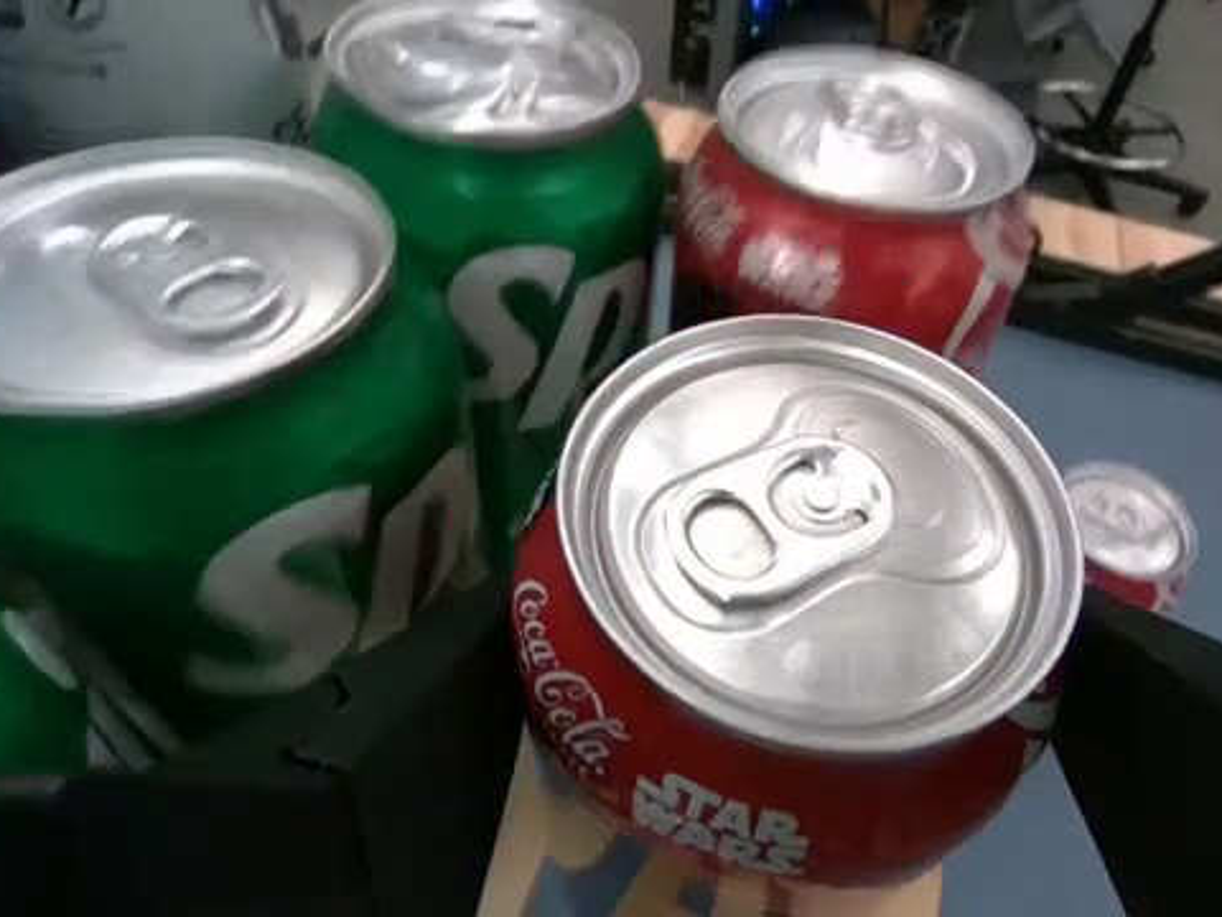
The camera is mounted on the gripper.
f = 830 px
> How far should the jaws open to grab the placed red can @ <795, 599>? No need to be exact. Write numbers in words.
six centimetres
